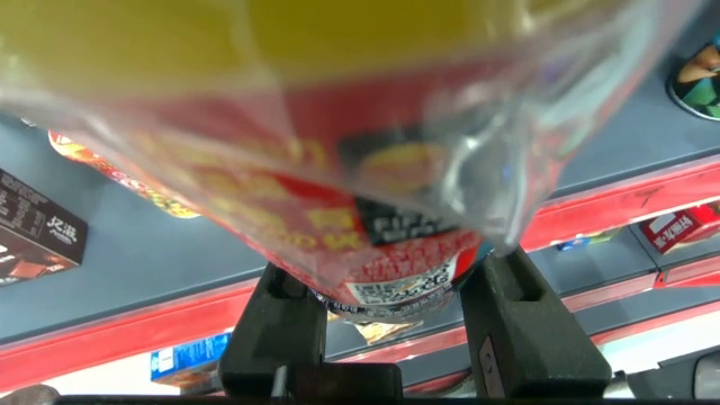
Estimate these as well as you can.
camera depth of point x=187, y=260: 30.2 cm
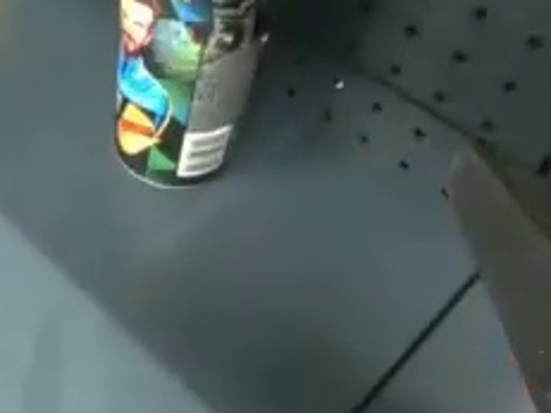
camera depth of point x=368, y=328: 38.9 cm
